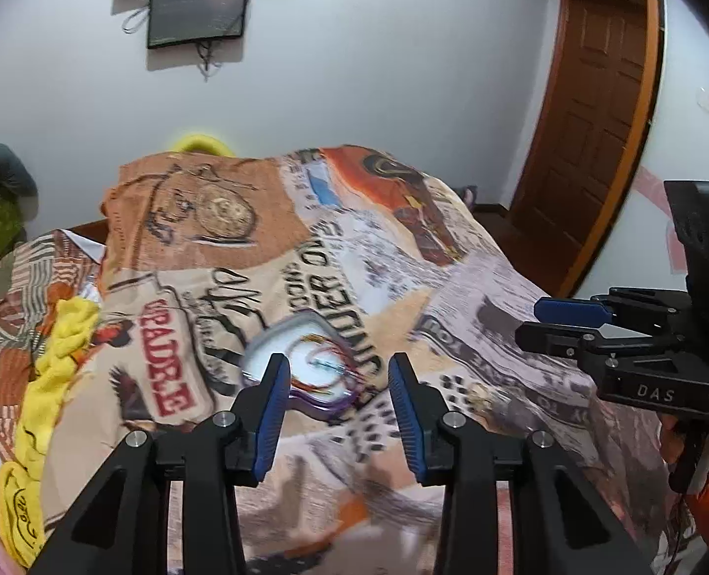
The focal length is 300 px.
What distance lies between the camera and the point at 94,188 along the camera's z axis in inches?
37.79

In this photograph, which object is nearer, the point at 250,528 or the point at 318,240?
the point at 250,528

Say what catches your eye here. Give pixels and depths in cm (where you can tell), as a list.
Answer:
- printed blanket (463,313): 32.1 cm
- brown door (595,115)
- open heart-shaped jewelry box (312,362): 26.0 cm

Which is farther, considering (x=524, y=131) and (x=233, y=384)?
(x=524, y=131)

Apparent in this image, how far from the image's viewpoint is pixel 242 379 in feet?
0.787

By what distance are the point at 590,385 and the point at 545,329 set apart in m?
0.196

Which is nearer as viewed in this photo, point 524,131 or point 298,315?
point 298,315

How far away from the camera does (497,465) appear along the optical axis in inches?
2.50

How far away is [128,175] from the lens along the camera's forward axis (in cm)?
48.1

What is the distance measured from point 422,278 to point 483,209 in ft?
6.600

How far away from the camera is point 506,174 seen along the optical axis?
1.957 metres

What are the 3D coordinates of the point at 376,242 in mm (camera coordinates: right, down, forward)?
(33, -67, 451)

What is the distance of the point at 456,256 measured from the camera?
19.41 inches

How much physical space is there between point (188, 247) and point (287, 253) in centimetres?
16.9

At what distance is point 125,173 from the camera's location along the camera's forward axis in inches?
19.17

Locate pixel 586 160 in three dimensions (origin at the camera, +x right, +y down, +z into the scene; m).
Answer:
(1.439, -0.772, 1.334)

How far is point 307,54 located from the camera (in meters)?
1.024

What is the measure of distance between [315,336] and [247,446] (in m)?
0.213
